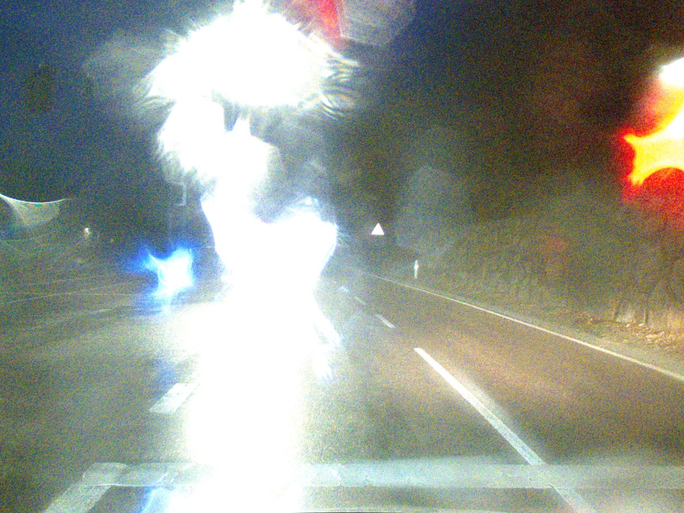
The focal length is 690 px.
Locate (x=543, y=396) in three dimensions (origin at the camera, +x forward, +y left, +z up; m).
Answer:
(7.37, -2.15, -1.43)

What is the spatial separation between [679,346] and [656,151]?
39.4ft

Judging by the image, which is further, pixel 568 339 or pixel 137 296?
pixel 137 296

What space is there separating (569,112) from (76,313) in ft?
53.6

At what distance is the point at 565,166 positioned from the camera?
86.4 ft

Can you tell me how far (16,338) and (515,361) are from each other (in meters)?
8.59

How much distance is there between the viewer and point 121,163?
19.6 m

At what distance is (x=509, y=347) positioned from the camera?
11380 mm

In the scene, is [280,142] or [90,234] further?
[280,142]

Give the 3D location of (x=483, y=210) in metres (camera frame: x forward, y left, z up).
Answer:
(38.10, -7.83, 2.43)

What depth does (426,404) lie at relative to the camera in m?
7.06

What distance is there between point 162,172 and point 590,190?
15.2 m

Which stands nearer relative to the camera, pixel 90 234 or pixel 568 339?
pixel 568 339

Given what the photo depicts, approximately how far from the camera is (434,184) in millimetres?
44010

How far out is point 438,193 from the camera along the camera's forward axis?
4617 cm

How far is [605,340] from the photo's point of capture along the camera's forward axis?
12.0m

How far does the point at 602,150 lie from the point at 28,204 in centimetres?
3207

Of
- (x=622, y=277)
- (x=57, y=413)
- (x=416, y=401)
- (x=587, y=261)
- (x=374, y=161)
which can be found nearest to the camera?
(x=57, y=413)

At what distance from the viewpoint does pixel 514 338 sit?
40.8 feet

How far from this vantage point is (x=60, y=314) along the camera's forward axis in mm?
16193

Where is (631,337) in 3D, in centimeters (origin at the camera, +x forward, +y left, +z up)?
(1162, -489, -129)

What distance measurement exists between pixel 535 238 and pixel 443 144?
21.4m

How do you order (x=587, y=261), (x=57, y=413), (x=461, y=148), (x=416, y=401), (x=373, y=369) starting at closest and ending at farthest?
1. (x=57, y=413)
2. (x=416, y=401)
3. (x=373, y=369)
4. (x=587, y=261)
5. (x=461, y=148)
